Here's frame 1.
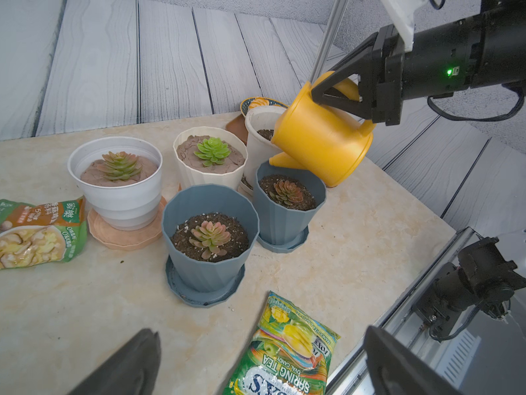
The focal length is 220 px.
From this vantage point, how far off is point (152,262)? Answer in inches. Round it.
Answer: 15 in
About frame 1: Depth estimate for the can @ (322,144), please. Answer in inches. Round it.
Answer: 12 in
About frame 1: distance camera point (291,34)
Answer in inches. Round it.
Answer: 31 in
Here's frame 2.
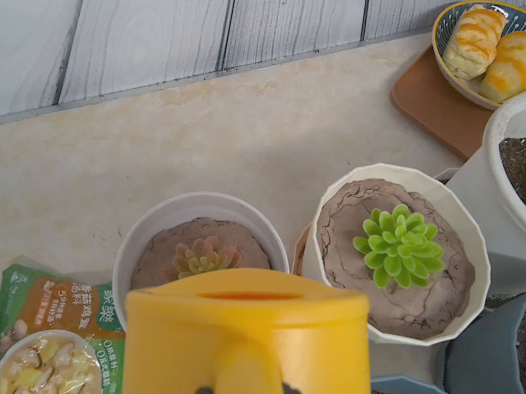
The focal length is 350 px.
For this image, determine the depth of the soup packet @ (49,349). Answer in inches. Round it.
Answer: 12 in
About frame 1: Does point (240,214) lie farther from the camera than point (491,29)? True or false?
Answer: true
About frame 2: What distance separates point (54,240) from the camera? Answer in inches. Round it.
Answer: 15 in
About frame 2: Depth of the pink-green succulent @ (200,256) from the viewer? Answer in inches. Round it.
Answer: 11 in
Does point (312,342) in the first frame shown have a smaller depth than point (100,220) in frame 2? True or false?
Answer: true
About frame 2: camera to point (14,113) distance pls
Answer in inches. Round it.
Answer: 17 in
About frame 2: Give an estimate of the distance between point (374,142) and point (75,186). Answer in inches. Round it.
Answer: 15 in
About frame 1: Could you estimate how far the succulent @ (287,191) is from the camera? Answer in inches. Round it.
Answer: 17 in
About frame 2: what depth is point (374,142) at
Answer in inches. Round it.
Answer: 19 in
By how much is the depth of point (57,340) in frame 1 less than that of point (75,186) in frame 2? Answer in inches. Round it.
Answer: 5 in
